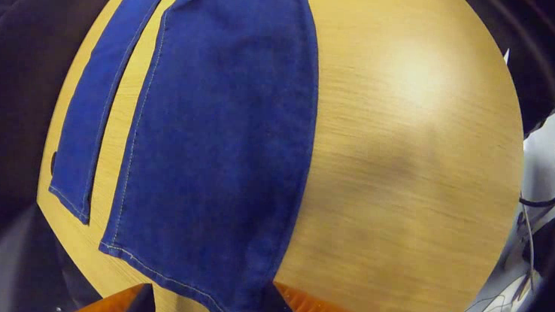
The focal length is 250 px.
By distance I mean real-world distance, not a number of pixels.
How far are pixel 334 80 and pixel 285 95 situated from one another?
0.034 meters

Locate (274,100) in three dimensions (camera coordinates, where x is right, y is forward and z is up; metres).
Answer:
(0.000, 0.155, 0.041)

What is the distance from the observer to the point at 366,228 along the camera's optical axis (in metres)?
0.123

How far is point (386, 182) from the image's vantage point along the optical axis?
12.5cm

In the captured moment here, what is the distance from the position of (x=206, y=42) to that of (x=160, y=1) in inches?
7.81

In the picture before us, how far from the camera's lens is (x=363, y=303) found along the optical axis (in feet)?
0.364

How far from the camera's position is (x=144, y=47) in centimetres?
24.1

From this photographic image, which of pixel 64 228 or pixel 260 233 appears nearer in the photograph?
pixel 260 233

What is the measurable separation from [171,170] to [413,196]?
0.562 feet

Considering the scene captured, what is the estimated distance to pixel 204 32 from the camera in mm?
191

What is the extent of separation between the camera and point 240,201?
148mm

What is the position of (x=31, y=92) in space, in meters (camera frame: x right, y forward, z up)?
(-0.498, 0.293, 0.184)

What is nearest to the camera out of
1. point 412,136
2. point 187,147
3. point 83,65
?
point 412,136

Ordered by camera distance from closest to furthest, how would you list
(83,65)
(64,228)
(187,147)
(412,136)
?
1. (412,136)
2. (187,147)
3. (64,228)
4. (83,65)

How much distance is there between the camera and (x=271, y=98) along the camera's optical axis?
157 mm

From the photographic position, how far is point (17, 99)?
0.259 metres

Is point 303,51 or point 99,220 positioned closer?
point 303,51

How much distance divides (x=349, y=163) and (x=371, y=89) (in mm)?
54

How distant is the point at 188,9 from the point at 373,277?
12.28 inches

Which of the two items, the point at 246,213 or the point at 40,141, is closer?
the point at 246,213

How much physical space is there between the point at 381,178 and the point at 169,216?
154 mm

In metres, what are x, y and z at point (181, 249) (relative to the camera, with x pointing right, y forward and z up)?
(-0.070, 0.158, -0.081)

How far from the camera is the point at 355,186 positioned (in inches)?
5.14
